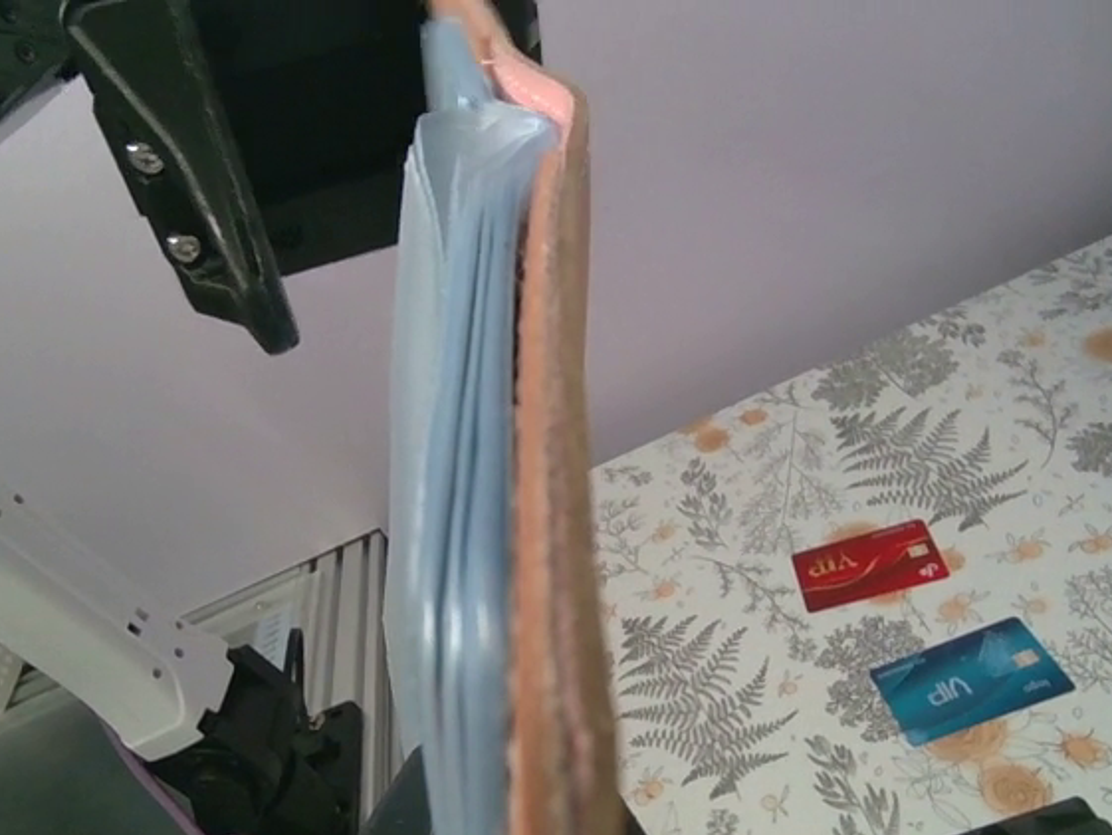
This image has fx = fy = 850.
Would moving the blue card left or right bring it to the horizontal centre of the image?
Left.

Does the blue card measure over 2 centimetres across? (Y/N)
Y.

